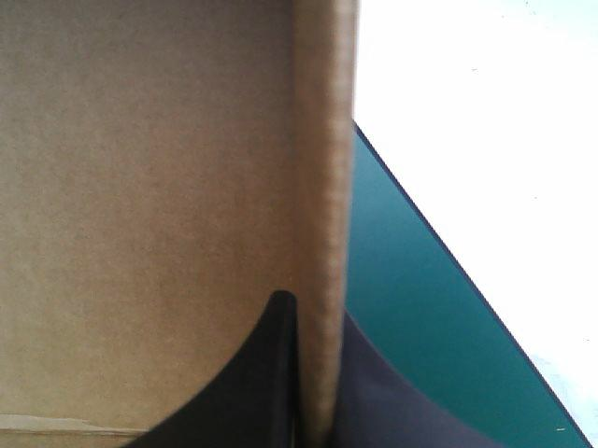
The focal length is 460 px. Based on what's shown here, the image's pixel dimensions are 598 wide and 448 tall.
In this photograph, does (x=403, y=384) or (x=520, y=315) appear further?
(x=520, y=315)

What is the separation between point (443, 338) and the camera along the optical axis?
241 mm

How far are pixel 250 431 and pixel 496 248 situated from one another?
216 millimetres

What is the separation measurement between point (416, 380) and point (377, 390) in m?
0.184

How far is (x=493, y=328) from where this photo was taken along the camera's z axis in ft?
0.807

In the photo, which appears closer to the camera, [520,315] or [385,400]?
[385,400]

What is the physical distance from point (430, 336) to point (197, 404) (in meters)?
0.192

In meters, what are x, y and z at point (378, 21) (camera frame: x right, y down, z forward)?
(0.039, -0.087, 0.223)

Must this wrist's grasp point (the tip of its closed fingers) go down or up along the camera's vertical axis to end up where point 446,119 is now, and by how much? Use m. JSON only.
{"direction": "up", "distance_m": 0.074}

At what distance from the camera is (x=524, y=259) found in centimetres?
25.0

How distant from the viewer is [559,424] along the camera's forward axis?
10.20 inches

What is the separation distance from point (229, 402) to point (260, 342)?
0.069ft

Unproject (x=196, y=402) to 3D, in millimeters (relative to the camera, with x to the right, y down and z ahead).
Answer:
(-16, 31, 71)

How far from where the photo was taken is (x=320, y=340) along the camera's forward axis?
93 mm

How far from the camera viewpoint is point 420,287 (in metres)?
0.236

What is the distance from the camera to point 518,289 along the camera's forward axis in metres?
0.251

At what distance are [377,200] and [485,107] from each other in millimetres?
74

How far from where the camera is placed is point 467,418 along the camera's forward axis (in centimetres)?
24.8

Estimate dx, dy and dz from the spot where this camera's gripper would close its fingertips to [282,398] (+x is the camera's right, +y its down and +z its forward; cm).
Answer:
(-0.4, -0.1, -4.9)

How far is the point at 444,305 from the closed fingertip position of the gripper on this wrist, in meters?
0.140

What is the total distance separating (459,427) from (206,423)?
35mm

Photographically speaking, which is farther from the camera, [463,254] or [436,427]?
[463,254]

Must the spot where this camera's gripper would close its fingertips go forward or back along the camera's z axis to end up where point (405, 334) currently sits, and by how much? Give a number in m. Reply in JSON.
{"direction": "forward", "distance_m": 0.115}

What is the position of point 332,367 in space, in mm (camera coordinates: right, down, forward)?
(6, 29, 82)

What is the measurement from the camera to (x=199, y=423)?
0.065 m
